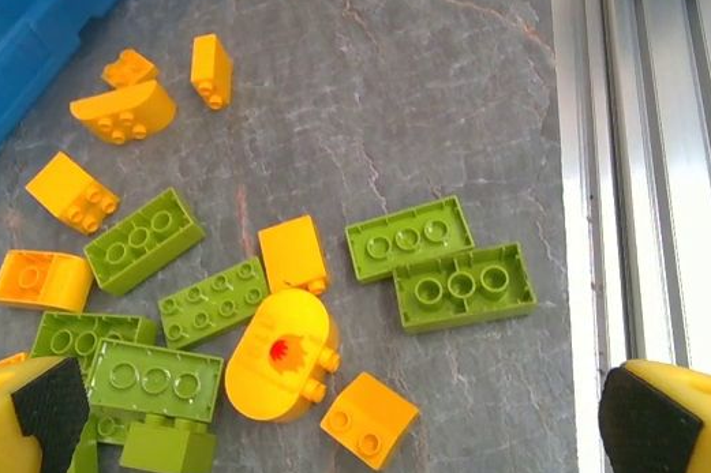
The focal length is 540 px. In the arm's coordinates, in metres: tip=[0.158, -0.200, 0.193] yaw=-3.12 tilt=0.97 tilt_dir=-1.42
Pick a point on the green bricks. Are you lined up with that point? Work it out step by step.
Green bricks: at (445, 266)
Going straight down, the gripper lands at: (423, 446)
Error right in the image ≈ 0.019 m
Error up in the image ≈ 0.083 m
Image right, in the arm's axes = (cos(yaw), sin(yaw)) = (cos(-3.12), sin(-3.12)) = (-1.000, -0.022)
Image up, in the arm's axes = (-sin(yaw), cos(yaw)) = (0.022, -1.000)
Move = error right * image right + error up * image up = 0.019 * (-1.000, -0.022) + 0.083 * (0.022, -1.000) = (-0.017, -0.083) m
Target = tip + move = (0.158, -0.200) + (-0.017, -0.083) = (0.141, -0.283) m
Distance to move = sqrt((-0.017)^2 + (-0.083)^2) = 0.085 m
Lined up (within 0.02 m)? 0.085 >= 0.02, so no
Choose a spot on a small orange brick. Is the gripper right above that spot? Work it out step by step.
Small orange brick: at (369, 417)
Going straight down, the gripper lands at: (423, 446)
Error right in the image ≈ -0.021 m
Error up in the image ≈ 0.010 m
Image right, in the arm's axes = (cos(yaw), sin(yaw)) = (cos(-3.12), sin(-3.12)) = (-1.000, -0.022)
Image up, in the arm's axes = (-sin(yaw), cos(yaw)) = (0.022, -1.000)
Move = error right * image right + error up * image up = -0.021 * (-1.000, -0.022) + 0.010 * (0.022, -1.000) = (0.021, -0.010) m
Target = tip + move = (0.158, -0.200) + (0.021, -0.010) = (0.179, -0.210) m
Distance to move = sqrt(0.021^2 + (-0.010)^2) = 0.023 m
Lined up (within 0.02 m)? 0.023 >= 0.02, so no
